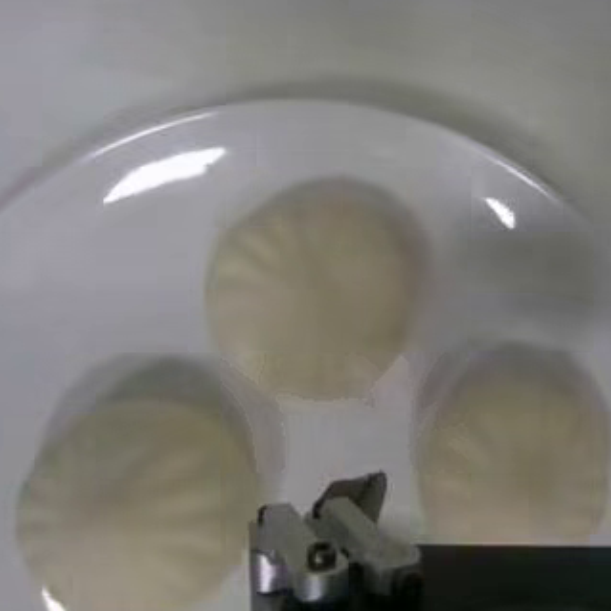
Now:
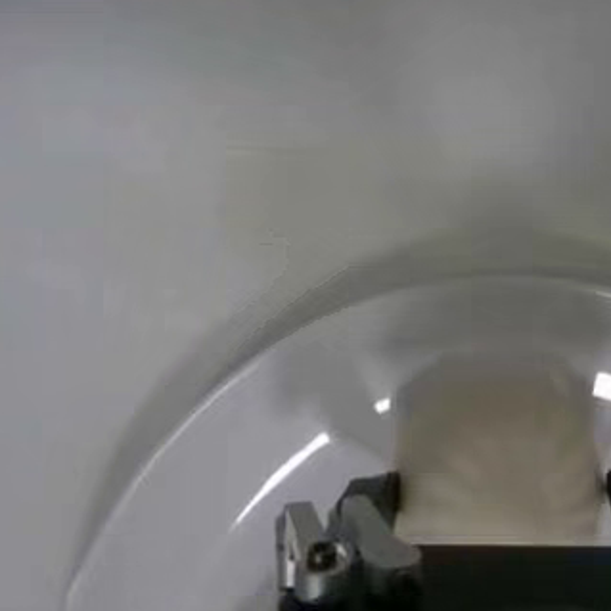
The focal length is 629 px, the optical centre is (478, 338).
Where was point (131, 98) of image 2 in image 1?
out of view
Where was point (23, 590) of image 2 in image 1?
out of view
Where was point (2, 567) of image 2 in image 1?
out of view
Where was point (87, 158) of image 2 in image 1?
out of view
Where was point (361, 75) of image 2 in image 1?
out of view
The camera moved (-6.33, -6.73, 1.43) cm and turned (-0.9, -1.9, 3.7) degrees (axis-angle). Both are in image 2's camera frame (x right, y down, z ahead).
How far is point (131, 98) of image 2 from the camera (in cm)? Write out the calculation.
In image 1: out of view, so can't triangulate
Depth: about 23.9 cm
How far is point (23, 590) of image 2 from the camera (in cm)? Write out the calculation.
In image 1: out of view, so can't triangulate
Depth: about 22.8 cm
